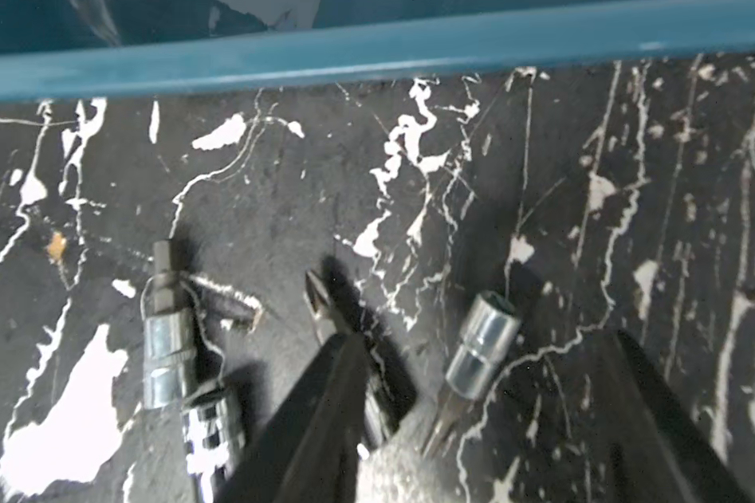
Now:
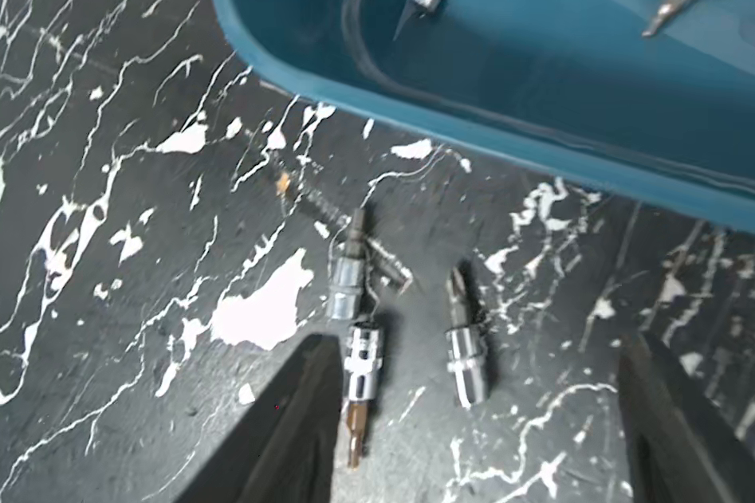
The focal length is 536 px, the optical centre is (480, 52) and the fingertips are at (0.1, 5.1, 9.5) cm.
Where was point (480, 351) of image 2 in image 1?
[373, 369]
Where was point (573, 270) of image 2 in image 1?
[469, 215]
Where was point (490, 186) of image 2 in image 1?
[336, 145]
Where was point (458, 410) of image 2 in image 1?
[361, 461]
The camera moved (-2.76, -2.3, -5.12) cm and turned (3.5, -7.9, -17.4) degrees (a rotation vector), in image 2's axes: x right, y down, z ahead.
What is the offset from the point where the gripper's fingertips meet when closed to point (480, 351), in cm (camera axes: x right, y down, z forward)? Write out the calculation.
Same point in image 1: (373, 369)
Lens distortion: small
Without the rotation = (373, 369) rotated by (-3.5, 7.9, 17.4) degrees = (350, 368)
Disparity in x = 350 - 480 = -130 px
Pixels from centre = 350 - 480 = -130 px
Depth = (focal length * move right - pixels from centre * move ahead) / disparity = (536 * (-2.76) - (-130) * (-5.12)) / (-130) = (-1479.36 - 665.6) / (-130) = -2144.96 / (-130) = 16.5 cm
Right of the camera ~ 0.0 cm
Down from the camera ~ 8.6 cm
From the fingertips = (right, down, depth) - fingertips = (0.0, 8.6, 16.5) - (0.1, 5.1, 9.5) = (-0.1, 3.5, 7.0) cm
Is that point where the fingertips would close? no
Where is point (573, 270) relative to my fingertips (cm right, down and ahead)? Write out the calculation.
Same point in image 1: (469, 215)
Lens distortion: small
Without the rotation = (469, 215) rotated by (-3.5, 7.9, 17.4) degrees = (488, 251)
Disparity in x = 488 - 573 = -85 px
Pixels from centre = 488 - 480 = 8 px
Depth = (focal length * move right - pixels from centre * move ahead) / disparity = (536 * (-2.76) - 8 * (-5.12)) / (-85) = (-1479.36 - (-40.96)) / (-85) = -1438.4 / (-85) = 16.9 cm
Right of the camera ~ 2.9 cm
Down from the camera ~ 6.4 cm
From the fingertips = (right, down, depth) - fingertips = (2.9, 6.4, 16.9) - (0.1, 5.1, 9.5) = (2.8, 1.3, 7.4) cm
Is that point where the fingertips would close? no
